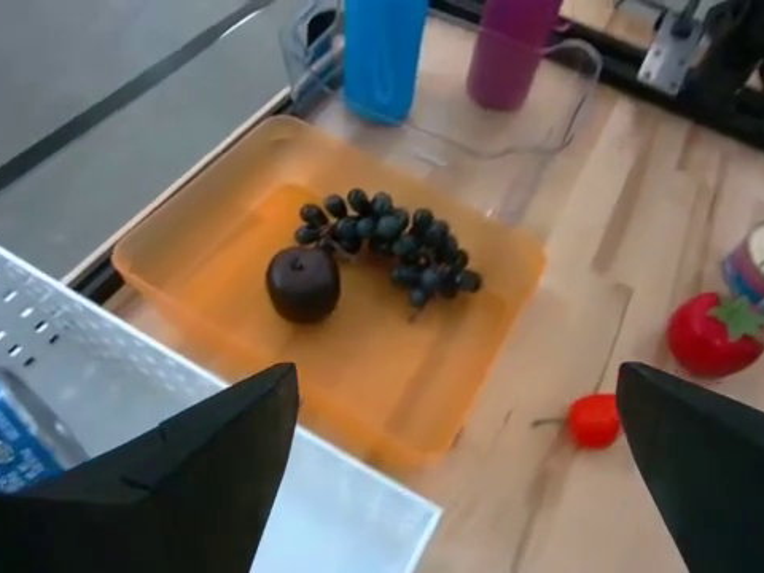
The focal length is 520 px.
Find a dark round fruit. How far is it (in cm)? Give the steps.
Pixel: (303, 272)
Opposite edges: (303, 247), (303, 322)
Size in pixels = 322 - 247 = 75 px
Physical size ≈ 5.4 cm
Distance = focal length * physical size / size in pixels = 520 * 5.4 / 75 = 37.4 cm
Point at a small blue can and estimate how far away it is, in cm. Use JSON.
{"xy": [2, 430], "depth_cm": 25.0}
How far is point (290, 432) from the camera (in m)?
0.101
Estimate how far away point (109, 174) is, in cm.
154.1
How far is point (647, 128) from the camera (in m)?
0.588
